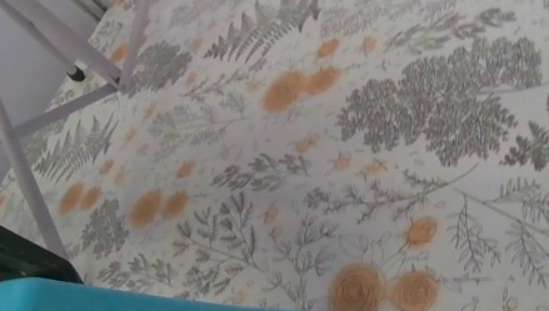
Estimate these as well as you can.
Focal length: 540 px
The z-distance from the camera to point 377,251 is 0.338 meters.
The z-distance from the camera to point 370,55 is 0.448 meters.
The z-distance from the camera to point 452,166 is 0.338 meters.
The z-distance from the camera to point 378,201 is 0.359 meters.
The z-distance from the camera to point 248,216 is 0.429 meters.
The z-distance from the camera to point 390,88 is 0.411 meters.
